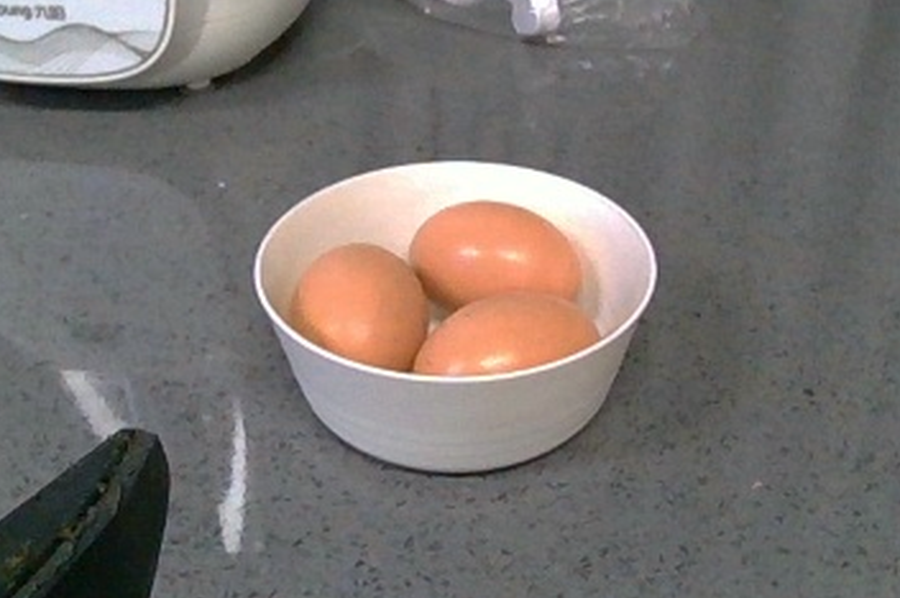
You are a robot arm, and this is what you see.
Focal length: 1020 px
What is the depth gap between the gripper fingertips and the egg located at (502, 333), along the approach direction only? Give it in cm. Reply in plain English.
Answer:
The forward offset of the egg located at (502, 333) from the gripper's fingertips along the approach axis is 15.0 centimetres.
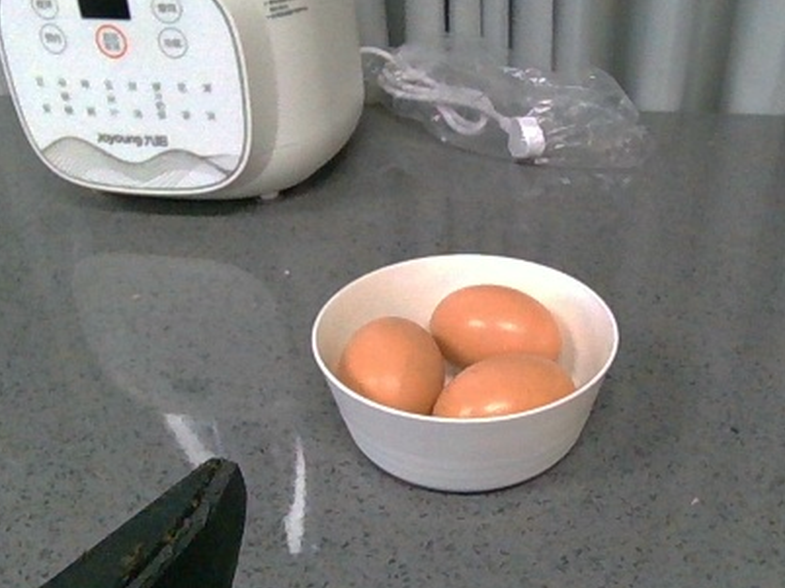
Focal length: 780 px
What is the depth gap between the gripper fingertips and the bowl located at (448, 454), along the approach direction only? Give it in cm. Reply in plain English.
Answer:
The forward offset of the bowl located at (448, 454) from the gripper's fingertips along the approach axis is 13.1 centimetres.
